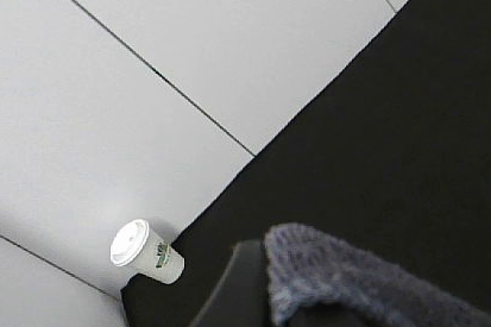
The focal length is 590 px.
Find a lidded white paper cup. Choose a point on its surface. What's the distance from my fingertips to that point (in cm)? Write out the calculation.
Where the fingertips would meet: at (266, 281), depth ~ 12.1 cm
Lidded white paper cup: at (140, 251), depth ~ 104.5 cm
Forward = object depth - fingertip depth = 104.5 - 12.1 = 92.4 cm
Right of the fingertips ~ -22.3 cm
Down from the fingertips ~ 18.9 cm
Distance = sqrt(forward**2 + right**2 + down**2) = sqrt(92.4**2 + (-22.3)**2 + 18.9**2) = 96.9 cm
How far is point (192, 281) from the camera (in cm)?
106.9
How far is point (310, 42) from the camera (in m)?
1.115
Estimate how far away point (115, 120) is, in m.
1.038
